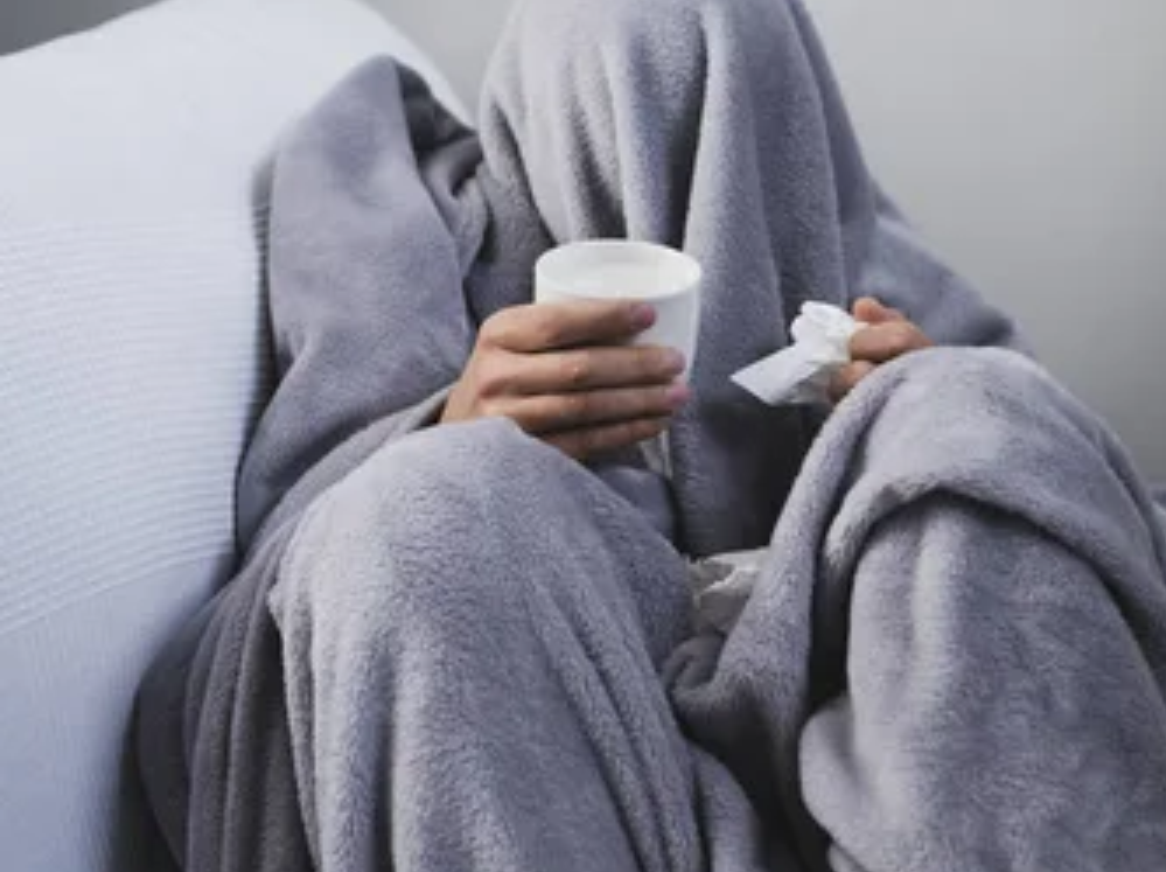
The 3D distance between the white tissue located at 800,358 and the white cup located at 628,281 comes to 0.13 m.
The estimated width of the white tissue located at 800,358 is 0.04 m.
From the look of it, the white tissue located at 800,358 is 1.78 m from the camera.
